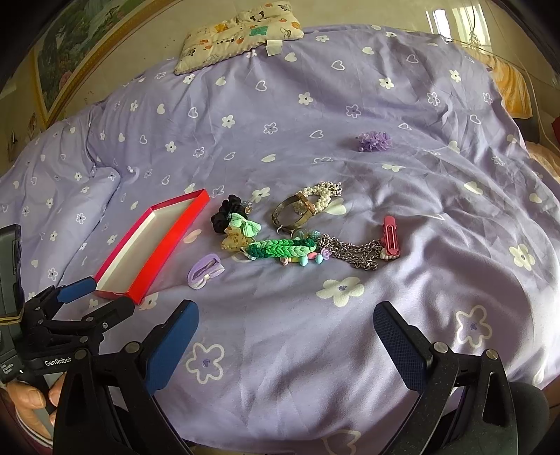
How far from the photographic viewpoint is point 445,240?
0.617ft

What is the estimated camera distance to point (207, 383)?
155mm

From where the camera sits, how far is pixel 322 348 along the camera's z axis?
15.9cm

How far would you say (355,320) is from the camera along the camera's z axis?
0.165 meters

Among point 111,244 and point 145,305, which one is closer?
point 145,305

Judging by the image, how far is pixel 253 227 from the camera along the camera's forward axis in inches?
11.11

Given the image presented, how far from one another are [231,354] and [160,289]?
0.556ft

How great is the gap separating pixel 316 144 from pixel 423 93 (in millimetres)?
362

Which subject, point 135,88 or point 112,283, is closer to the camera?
point 112,283

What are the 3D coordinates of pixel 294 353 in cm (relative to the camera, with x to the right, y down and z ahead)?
(0.9, 9.4, 16.2)

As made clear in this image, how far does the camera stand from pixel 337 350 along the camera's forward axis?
0.504ft

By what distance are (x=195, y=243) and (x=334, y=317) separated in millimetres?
261

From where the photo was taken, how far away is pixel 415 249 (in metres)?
0.197

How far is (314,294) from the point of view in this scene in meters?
0.190

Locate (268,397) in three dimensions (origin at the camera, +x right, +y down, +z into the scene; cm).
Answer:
(-1.2, 12.8, 14.1)

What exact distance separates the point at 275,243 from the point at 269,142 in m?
0.396
